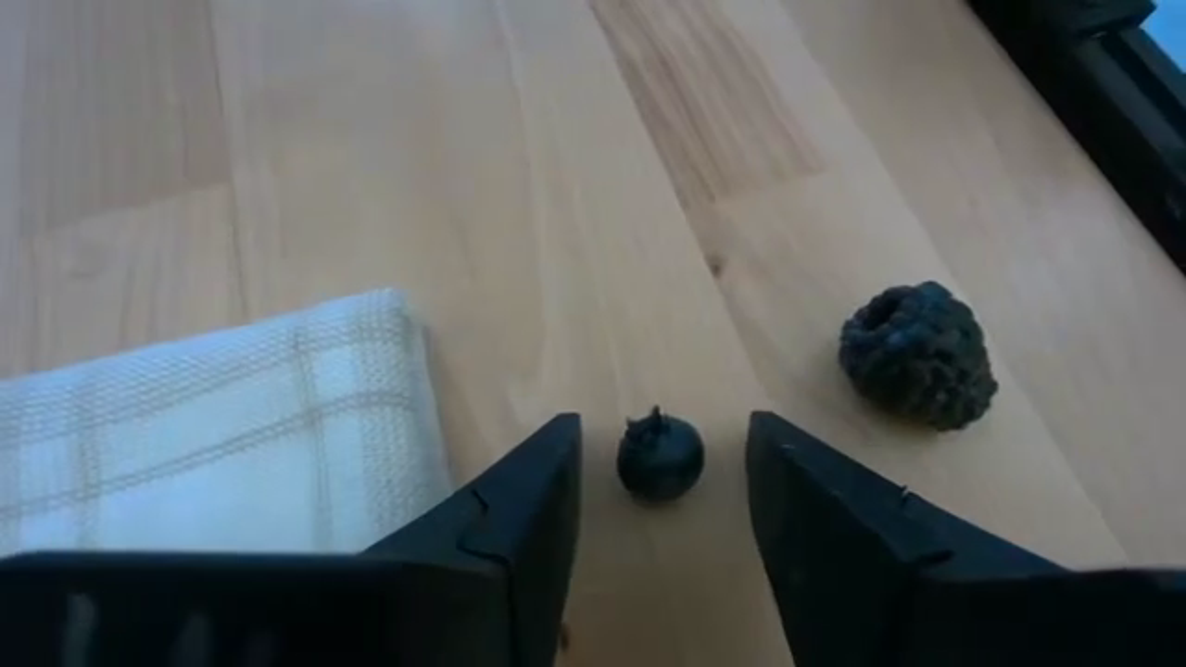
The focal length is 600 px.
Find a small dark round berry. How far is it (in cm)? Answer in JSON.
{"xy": [660, 454], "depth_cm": 10.3}
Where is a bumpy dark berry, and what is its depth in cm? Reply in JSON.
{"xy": [920, 352], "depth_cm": 10.2}
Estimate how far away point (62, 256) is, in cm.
13.0
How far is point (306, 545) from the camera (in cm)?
8.9
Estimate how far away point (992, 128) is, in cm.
13.9
